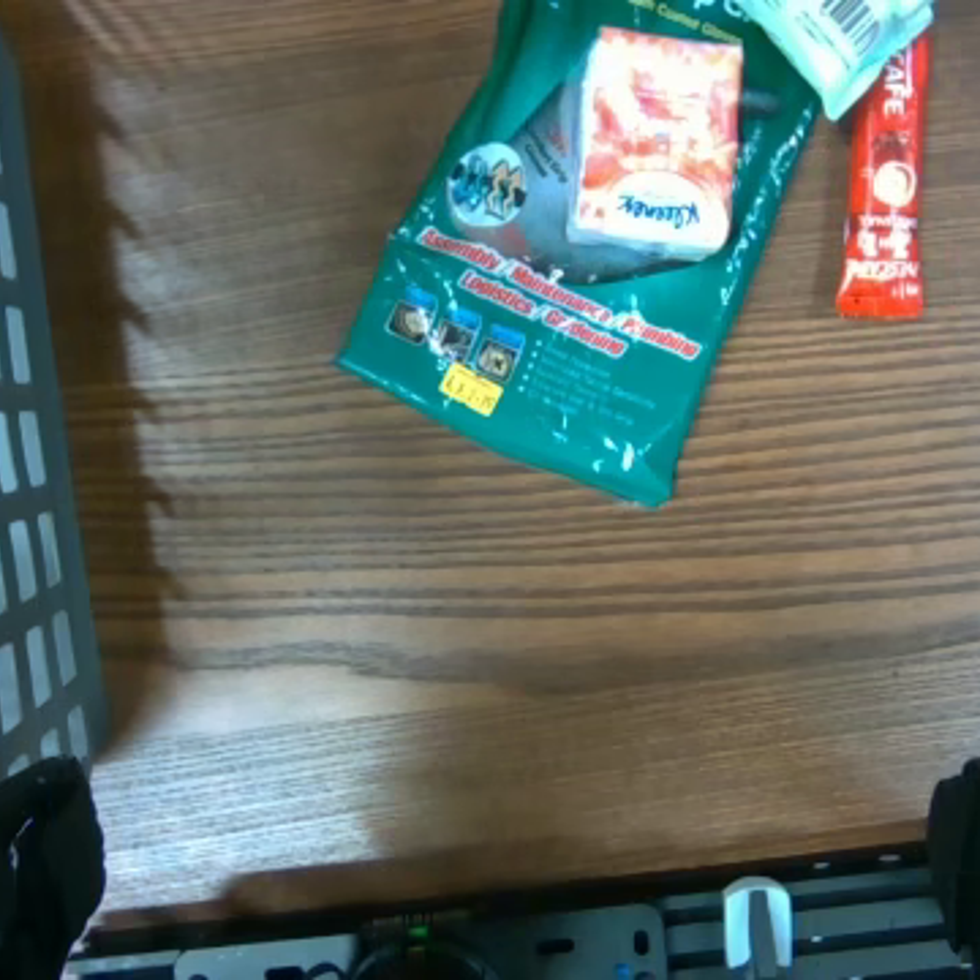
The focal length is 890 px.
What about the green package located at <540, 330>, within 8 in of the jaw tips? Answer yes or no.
no
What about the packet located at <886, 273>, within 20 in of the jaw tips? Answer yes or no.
yes
